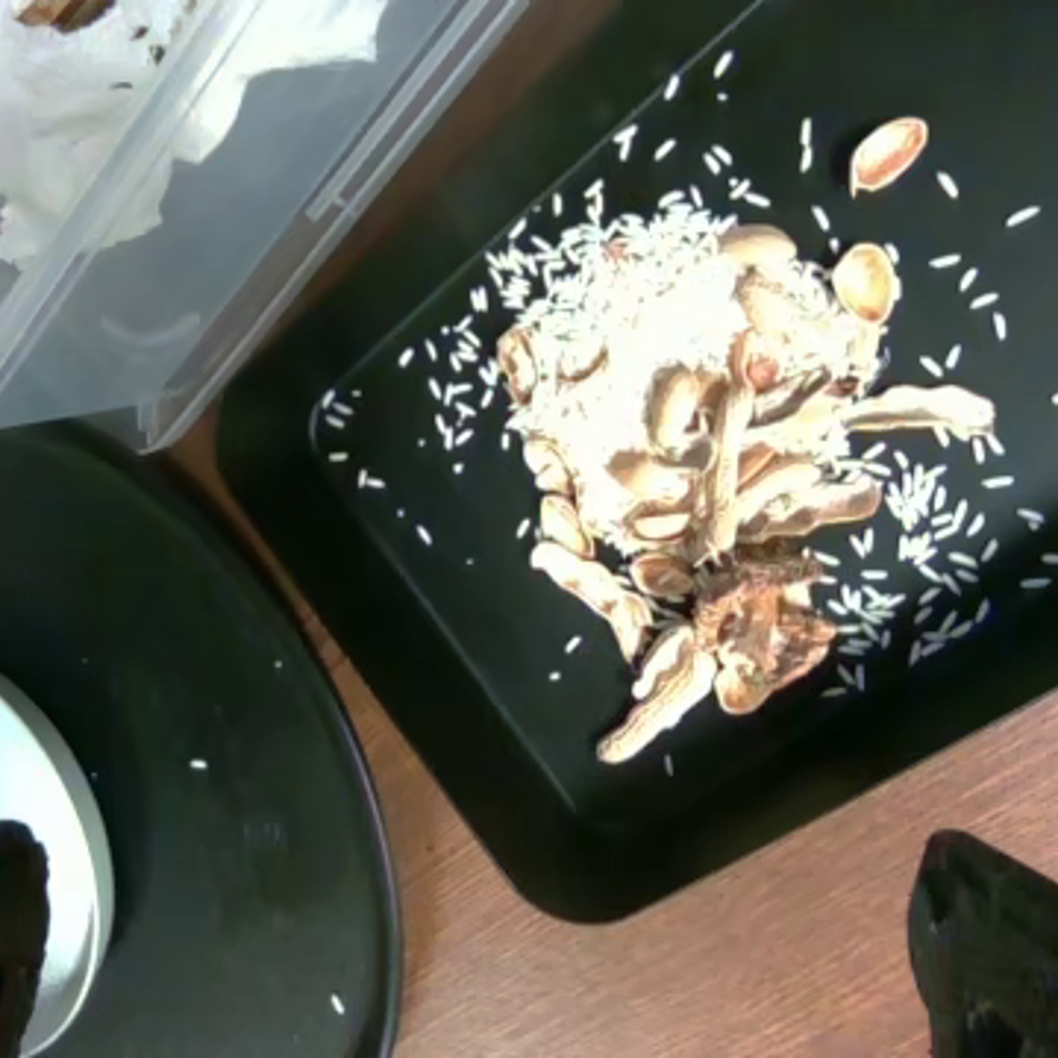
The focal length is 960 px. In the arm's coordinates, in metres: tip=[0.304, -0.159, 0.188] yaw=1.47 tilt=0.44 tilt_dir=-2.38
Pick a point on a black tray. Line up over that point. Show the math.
Black tray: pixel (454, 621)
Going straight down, the gripper lands at: (697, 564)
Gap right in the image ≈ -0.077 m
Gap up in the image ≈ -0.027 m
Image right, in the arm's axes = (cos(yaw), sin(yaw)) = (cos(1.47), sin(1.47)) = (0.101, 0.995)
Image up, in the arm's axes = (-sin(yaw), cos(yaw)) = (-0.995, 0.101)
Move = gap right · image right + gap up · image up = -0.077 · (0.101, 0.995) + (-0.027) · (-0.995, 0.101) = (0.019, -0.079) m
Goal = tip + move = (0.304, -0.159) + (0.019, -0.079) = (0.323, -0.238) m
Length of the move = √(0.019² + (-0.079)²) = 0.081 m
Lined up to begin with (within 0.02 m)? 0.081 ≥ 0.02, so no
